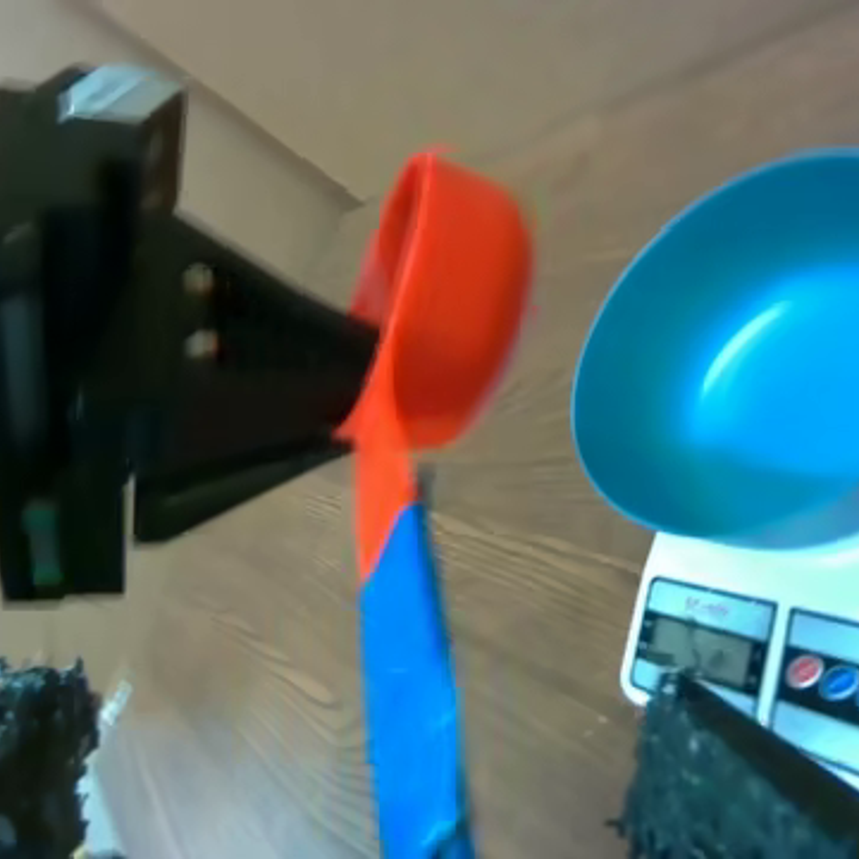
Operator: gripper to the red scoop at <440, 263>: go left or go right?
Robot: right
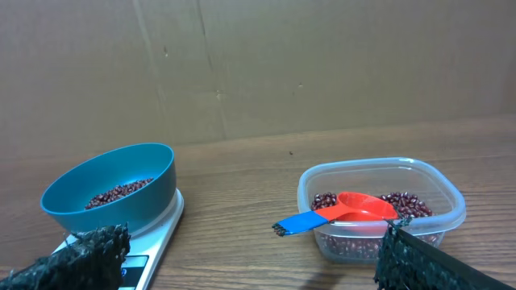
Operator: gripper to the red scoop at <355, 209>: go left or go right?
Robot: right
